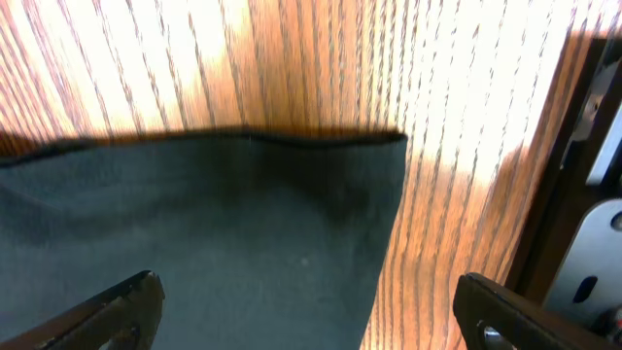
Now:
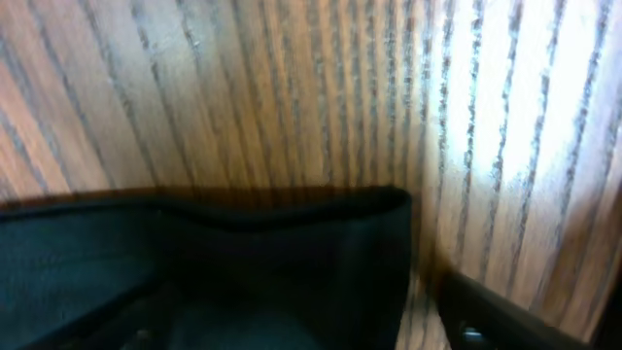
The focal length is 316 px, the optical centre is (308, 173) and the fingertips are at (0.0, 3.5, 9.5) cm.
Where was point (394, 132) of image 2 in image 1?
[399, 96]
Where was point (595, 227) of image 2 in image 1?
[518, 166]
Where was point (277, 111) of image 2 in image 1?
[330, 76]
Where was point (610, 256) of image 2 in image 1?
[527, 186]
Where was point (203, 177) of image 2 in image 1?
[275, 118]
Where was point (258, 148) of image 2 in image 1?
[314, 100]
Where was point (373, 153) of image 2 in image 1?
[386, 108]
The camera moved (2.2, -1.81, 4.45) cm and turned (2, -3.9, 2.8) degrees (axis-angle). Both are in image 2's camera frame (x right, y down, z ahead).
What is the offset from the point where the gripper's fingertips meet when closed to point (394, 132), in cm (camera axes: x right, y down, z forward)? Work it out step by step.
Same point in image 1: (399, 96)
Lens distortion: small
Corrected for the turn = (399, 96) rotated by (-2, 3.9, -2.8) degrees = (418, 101)
Disparity in y = 101 − 132 = -31 px
Pixels from centre = 101 − 173 = -72 px
Depth = (focal length × move down − pixels from centre × move ahead) ÷ disparity = (316 × (-1.81) − (-72) × 4.45) ÷ (-31) = (-571.96 − (-320.4)) ÷ (-31) = -251.56 ÷ (-31) = 8.1 cm
Right of the camera = (x − centre x) × depth ÷ focal length = (394 − 308) × 8.1 ÷ 316 = 2.2 cm
Down from the camera = (y − centre y) × depth ÷ focal length = (132 − 173) × 8.1 ÷ 316 = -1.1 cm
Offset = (right, down, depth) − fingertips = (2.2, -1.1, 8.1) − (0.0, 3.5, 9.5) = (2.2, -4.6, -1.4) cm
Would closing now pinch that exact spot? no
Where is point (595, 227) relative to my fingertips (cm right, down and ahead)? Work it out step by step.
Same point in image 1: (518, 166)
Lens distortion: small
Corrected for the turn = (518, 166) rotated by (-2, 3.9, -2.8) degrees = (550, 166)
Disparity in y = 166 − 227 = -61 px
Pixels from centre = 166 − 173 = -7 px
Depth = (focal length × move down − pixels from centre × move ahead) ÷ disparity = (316 × (-1.81) − (-7) × 4.45) ÷ (-61) = (-571.96 − (-31.15)) ÷ (-61) = -540.81 ÷ (-61) = 8.9 cm
Right of the camera = (x − centre x) × depth ÷ focal length = (595 − 308) × 8.9 ÷ 316 = 8.1 cm
Down from the camera = (y − centre y) × depth ÷ focal length = (227 − 173) × 8.9 ÷ 316 = 1.5 cm
Offset = (right, down, depth) − fingertips = (8.1, 1.5, 8.9) − (0.0, 3.5, 9.5) = (8.1, -2.0, -0.6) cm
Would closing now pinch that exact spot? no
